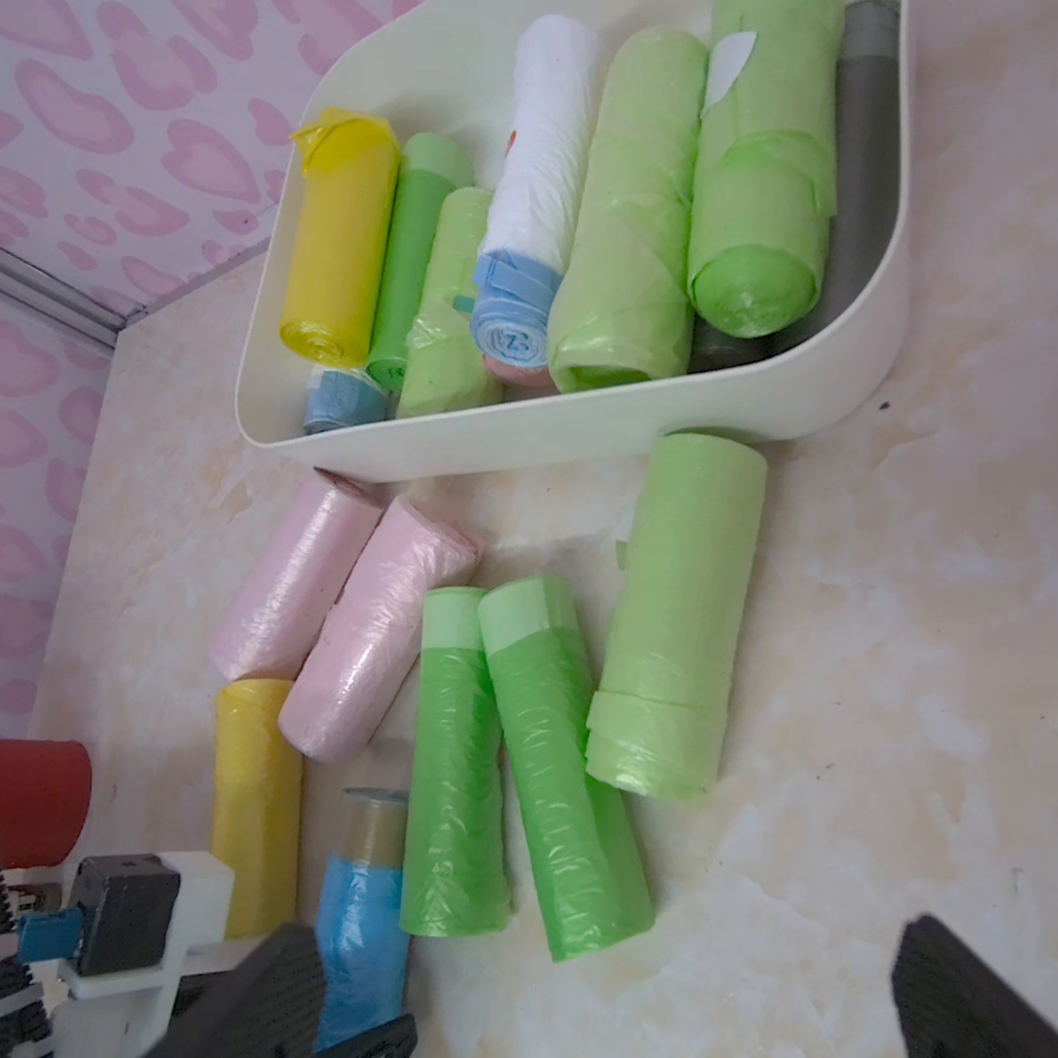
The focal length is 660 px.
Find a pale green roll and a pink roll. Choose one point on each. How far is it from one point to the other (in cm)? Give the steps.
Pale green roll: at (658, 711), depth ~ 24.8 cm
Pink roll: at (263, 642), depth ~ 38.2 cm
Offset in the image plane ~ 21.8 cm
Depth offset = 38.2 - 24.8 = 13.4 cm
Total distance = sqrt(offset in the image plane**2 + depth offset**2) = sqrt(21.8**2 + 13.4**2) = 25.6 cm
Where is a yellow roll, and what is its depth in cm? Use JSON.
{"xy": [346, 143], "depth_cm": 37.7}
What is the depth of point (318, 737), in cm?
34.3
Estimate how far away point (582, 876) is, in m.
0.255
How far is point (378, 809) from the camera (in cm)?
31.4
